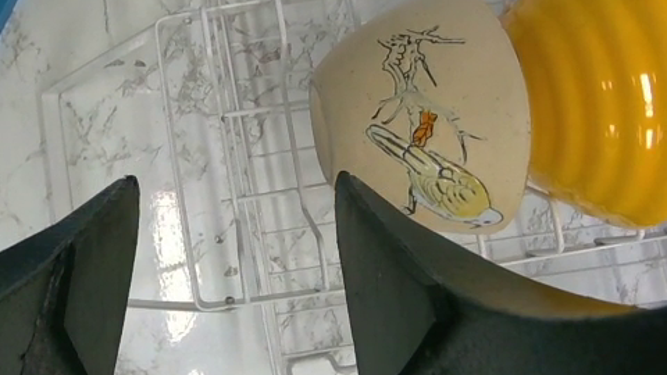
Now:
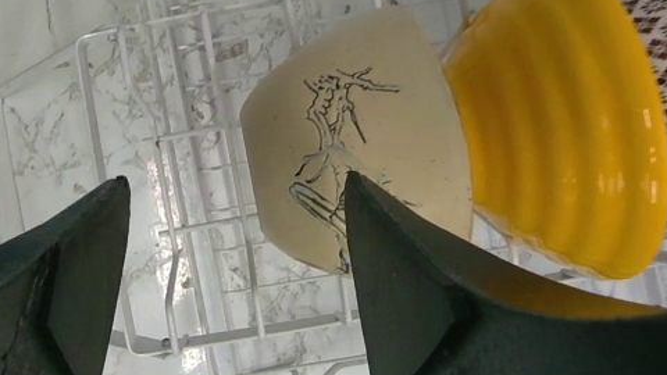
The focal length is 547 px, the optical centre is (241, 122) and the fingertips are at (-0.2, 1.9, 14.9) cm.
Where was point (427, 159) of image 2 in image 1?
[492, 97]
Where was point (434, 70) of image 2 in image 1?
[494, 25]
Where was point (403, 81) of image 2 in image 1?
[468, 35]
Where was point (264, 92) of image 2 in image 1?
[339, 53]
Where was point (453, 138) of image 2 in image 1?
[515, 79]
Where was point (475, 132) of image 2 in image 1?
[530, 82]
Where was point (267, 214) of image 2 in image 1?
[343, 158]
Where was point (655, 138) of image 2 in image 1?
out of view
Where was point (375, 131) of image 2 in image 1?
[445, 76]
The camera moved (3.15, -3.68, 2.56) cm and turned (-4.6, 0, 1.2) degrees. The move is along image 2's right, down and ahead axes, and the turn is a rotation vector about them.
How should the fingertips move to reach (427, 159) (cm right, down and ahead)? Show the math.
In image 1: (492, 97)
Lens distortion: small
Without the rotation = (492, 97) rotated by (4.6, 0, -1.2) degrees = (493, 47)
Disparity in y = 47 - 159 = -112 px
Pixels from centre = 47 - 122 = -75 px
Depth = (focal length × move down - pixels from centre × move ahead) / disparity = (547 × (-3.68) - (-75) × 2.56) / (-112) = (-2012.96 - (-192)) / (-112) = -1820.96 / (-112) = 16.3 cm
Right of the camera = (x - centre x) × depth / focal length = (427 - 241) × 16.3 / 547 = 5.5 cm
Down from the camera = (y - centre y) × depth / focal length = (159 - 122) × 16.3 / 547 = 1.1 cm
Offset = (right, down, depth) - fingertips = (5.5, 1.1, 16.3) - (-0.2, 1.9, 14.9) = (5.7, -0.8, 1.4) cm
Would the fingertips close on that exact spot? no
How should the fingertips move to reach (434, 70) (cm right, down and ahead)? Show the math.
In image 1: (494, 25)
Lens distortion: small
Without the rotation = (494, 25) rotated by (4.6, 0, -1.2) degrees = (496, -26)
Disparity in y = -26 - 70 = -96 px
Pixels from centre = -26 - 122 = -148 px
Depth = (focal length × move down - pixels from centre × move ahead) / disparity = (547 × (-3.68) - (-148) × 2.56) / (-96) = (-2012.96 - (-378.88)) / (-96) = -1634.08 / (-96) = 17.0 cm
Right of the camera = (x - centre x) × depth / focal length = (434 - 241) × 17.0 / 547 = 6.0 cm
Down from the camera = (y - centre y) × depth / focal length = (70 - 122) × 17.0 / 547 = -1.6 cm
Offset = (right, down, depth) - fingertips = (6.0, -1.6, 17.0) - (-0.2, 1.9, 14.9) = (6.2, -3.5, 2.1) cm
Would the fingertips close on that exact spot? no
